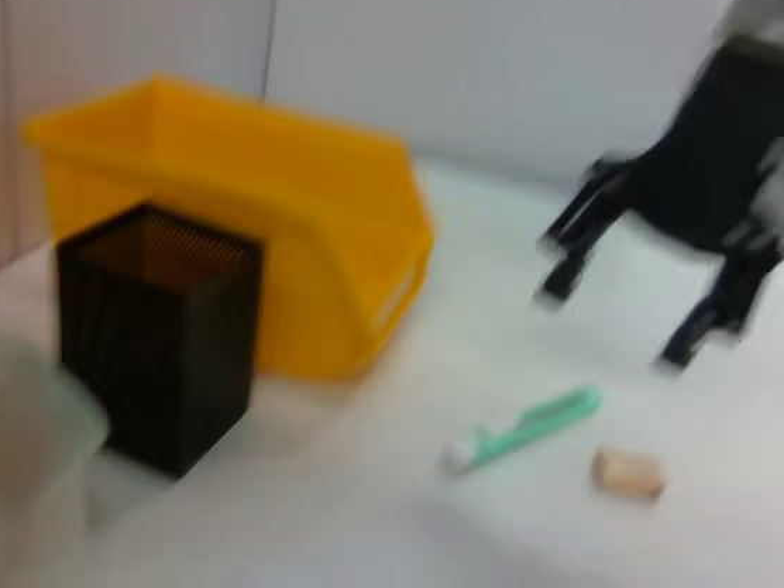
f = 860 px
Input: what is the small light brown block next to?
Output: it's next to the green pen-like object on the white surface.
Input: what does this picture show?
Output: a blurry view of a white tabletop with a yellow plastic bin, a black mesh pen holder, a green pen-like object and a small light brown block, with a black robot gripper at the upper right.
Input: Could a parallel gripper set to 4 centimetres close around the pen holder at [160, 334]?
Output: no
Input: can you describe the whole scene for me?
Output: a yellow plastic bin sits on a white surface with a black mesh holder in front of it, and a green pen-like object and a small light brown block lie out in the open to the right. a black gripper with dark fingers comes in from the upper right, and something pale and blurry is at the left edge. the background is a plain light grey wall or panel, and the whole image is out of focus.
